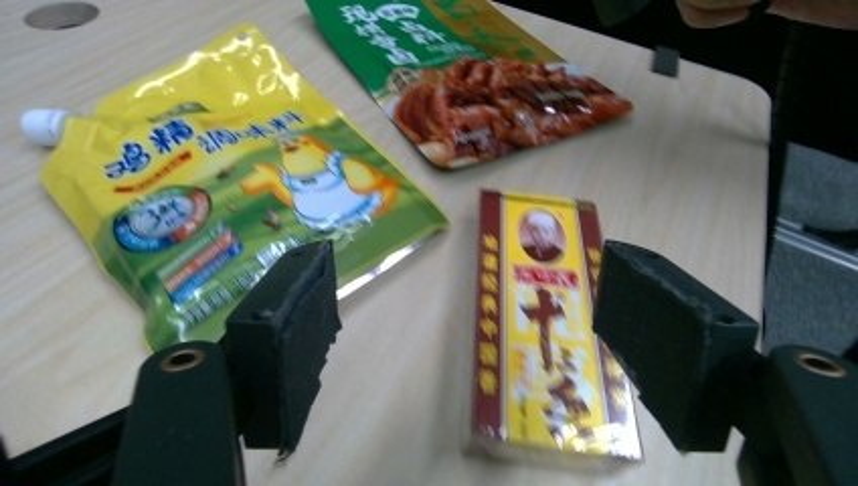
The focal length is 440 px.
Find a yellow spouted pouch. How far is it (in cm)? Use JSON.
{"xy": [215, 169], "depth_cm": 21.9}
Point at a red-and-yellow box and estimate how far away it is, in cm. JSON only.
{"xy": [553, 412], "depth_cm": 15.2}
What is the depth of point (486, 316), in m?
0.17
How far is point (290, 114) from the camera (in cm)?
26.0
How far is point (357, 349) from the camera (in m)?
0.19
